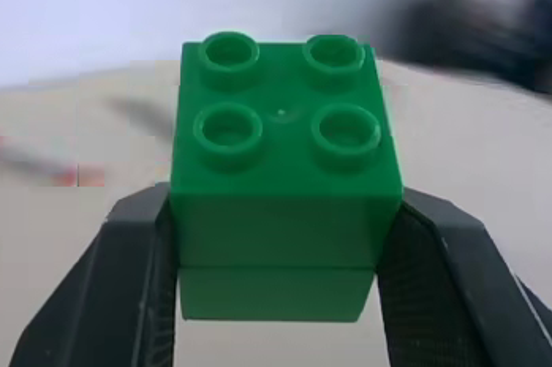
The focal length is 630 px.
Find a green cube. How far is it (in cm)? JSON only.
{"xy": [282, 171], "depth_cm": 8.7}
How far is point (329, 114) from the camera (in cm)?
9.1
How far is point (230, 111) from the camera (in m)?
0.09
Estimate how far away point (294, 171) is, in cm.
8.7
